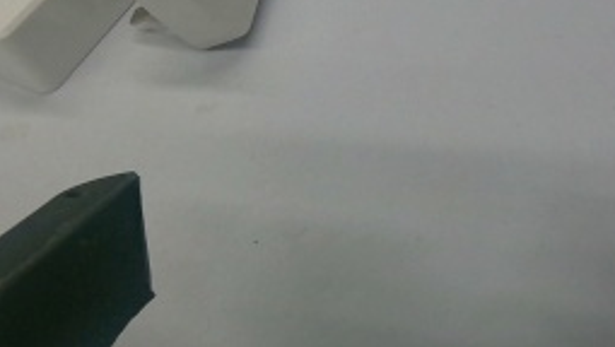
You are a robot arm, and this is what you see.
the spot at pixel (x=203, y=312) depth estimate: 12.7 cm
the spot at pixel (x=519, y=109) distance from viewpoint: 13.9 cm
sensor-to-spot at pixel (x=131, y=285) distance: 8.5 cm
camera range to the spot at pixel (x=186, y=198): 14.3 cm
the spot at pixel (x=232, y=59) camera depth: 16.4 cm
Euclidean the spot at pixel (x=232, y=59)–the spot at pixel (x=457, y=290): 9.6 cm
